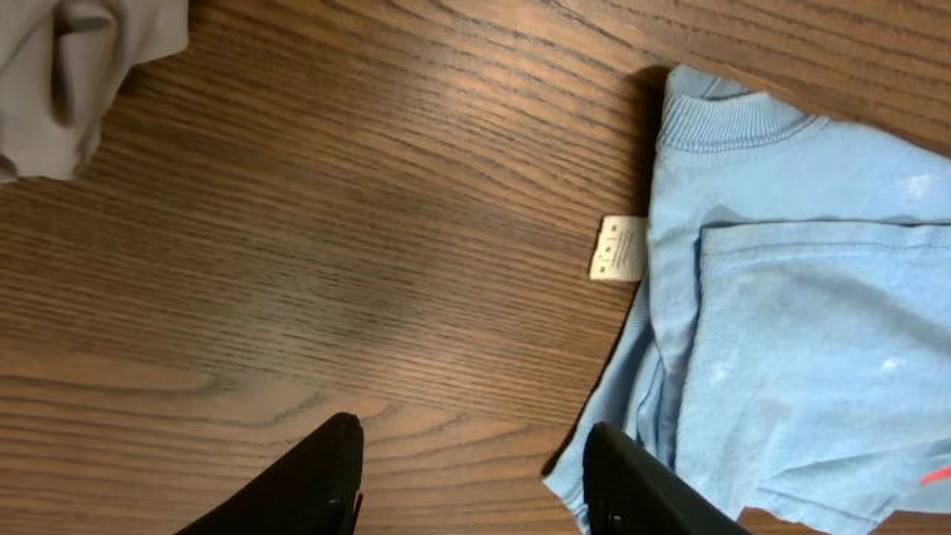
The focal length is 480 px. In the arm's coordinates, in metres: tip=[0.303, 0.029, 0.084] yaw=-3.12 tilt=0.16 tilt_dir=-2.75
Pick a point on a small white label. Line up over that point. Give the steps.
Small white label: at (618, 260)
Going straight down, the gripper lands at: (437, 263)
Gap right in the image: about 0.072 m
Gap up in the image: about -0.004 m
Image right, in the arm's axes = (cos(yaw), sin(yaw)) = (cos(-3.12), sin(-3.12)) = (-1.000, -0.022)
Image up, in the arm's axes = (-sin(yaw), cos(yaw)) = (0.022, -1.000)
Move = gap right * image right + gap up * image up = 0.072 * (-1.000, -0.022) + (-0.004) * (0.022, -1.000) = (-0.072, 0.002) m
New position = tip + move = (0.303, 0.029) + (-0.072, 0.002) = (0.231, 0.031) m
Length of the move = sqrt((-0.072)^2 + 0.002^2) = 0.072 m
Already lined up (within 0.02 m)? 0.072 >= 0.02, so no
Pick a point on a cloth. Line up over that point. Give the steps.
Cloth: at (777, 378)
Going straight down, the gripper lands at: (437, 263)
Gap right in the image: about 0.140 m
Gap up in the image: about -0.052 m
Image right, in the arm's axes = (cos(yaw), sin(yaw)) = (cos(-3.12), sin(-3.12)) = (-1.000, -0.022)
Image up, in the arm's axes = (-sin(yaw), cos(yaw)) = (0.022, -1.000)
Move = gap right * image right + gap up * image up = 0.140 * (-1.000, -0.022) + (-0.052) * (0.022, -1.000) = (-0.141, 0.049) m
New position = tip + move = (0.303, 0.029) + (-0.141, 0.049) = (0.162, 0.078) m
Length of the move = sqrt((-0.141)^2 + 0.049^2) = 0.149 m
Already lined up (within 0.02 m)? 0.149 >= 0.02, so no
